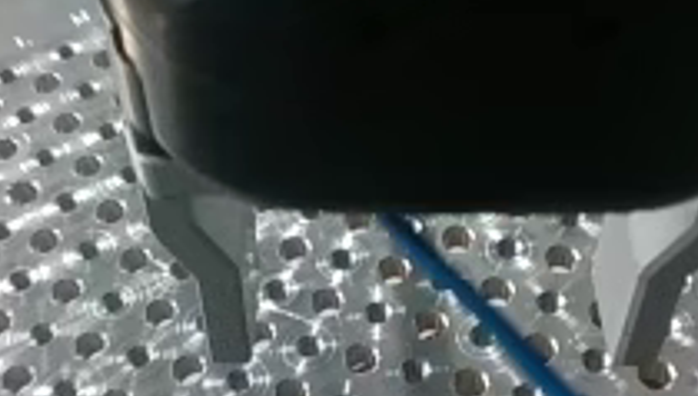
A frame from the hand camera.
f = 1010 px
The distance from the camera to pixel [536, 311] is 257 millimeters.
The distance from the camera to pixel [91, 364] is 262 millimeters.
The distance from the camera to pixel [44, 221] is 293 millimeters.
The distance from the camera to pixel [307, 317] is 263 millimeters.
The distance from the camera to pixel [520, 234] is 272 millimeters.
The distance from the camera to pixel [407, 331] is 257 millimeters.
